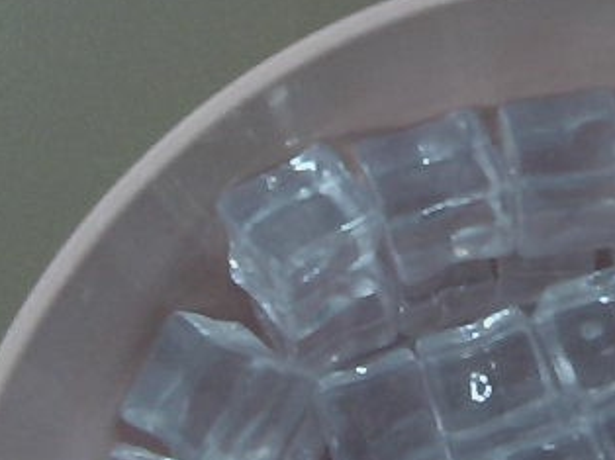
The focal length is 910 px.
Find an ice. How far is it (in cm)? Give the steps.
Position in the image: (568, 159)
Opposite edges: (561, 96), (583, 249)
Span in the image = sqrt((583 - 561)^2 + (249 - 96)^2) = 155 px
Physical span: about 2.8 cm
Depth = focal length * physical span / span in the image = 910 * 2.8 / 155 = 16.4 cm
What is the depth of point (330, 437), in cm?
16.2
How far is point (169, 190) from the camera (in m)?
0.136
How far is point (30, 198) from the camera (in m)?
0.235
